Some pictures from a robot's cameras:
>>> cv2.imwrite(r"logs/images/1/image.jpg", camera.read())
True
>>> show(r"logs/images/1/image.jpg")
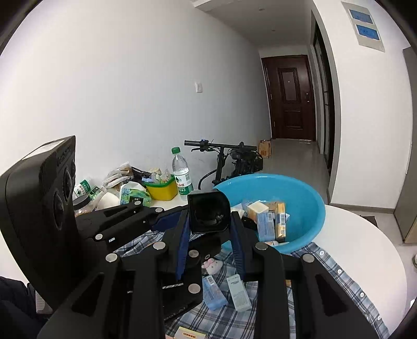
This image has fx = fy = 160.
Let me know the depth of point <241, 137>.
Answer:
2.25 m
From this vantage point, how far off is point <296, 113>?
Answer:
3.34 m
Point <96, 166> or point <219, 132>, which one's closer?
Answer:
point <96, 166>
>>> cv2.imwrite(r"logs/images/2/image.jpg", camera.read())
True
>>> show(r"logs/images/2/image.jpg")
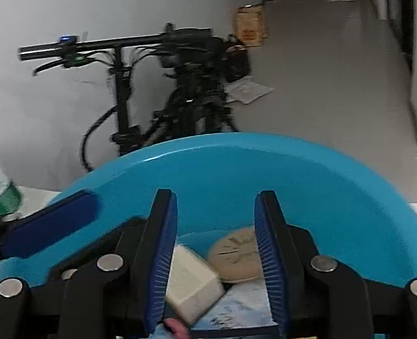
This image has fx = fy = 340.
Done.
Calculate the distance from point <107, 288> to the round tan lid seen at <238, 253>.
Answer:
0.25 m
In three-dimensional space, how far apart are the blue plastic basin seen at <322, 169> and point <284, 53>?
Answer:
2.35 m
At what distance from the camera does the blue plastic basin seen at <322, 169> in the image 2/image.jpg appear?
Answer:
0.28 m
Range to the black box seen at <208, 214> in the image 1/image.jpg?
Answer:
0.12 m
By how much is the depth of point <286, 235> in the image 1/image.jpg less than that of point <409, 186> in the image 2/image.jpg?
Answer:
0.81 m
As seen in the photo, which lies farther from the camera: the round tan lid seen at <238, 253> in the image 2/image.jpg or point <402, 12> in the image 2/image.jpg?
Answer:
point <402, 12> in the image 2/image.jpg
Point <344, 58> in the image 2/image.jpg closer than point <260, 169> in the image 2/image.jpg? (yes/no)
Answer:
no
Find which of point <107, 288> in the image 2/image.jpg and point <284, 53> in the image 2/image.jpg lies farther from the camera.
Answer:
point <284, 53> in the image 2/image.jpg
